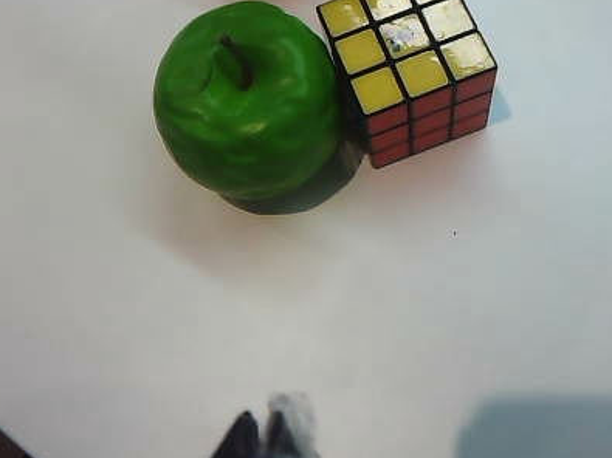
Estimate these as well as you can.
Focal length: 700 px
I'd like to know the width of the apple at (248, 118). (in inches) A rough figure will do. 3 inches
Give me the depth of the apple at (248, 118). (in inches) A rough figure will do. 11 inches
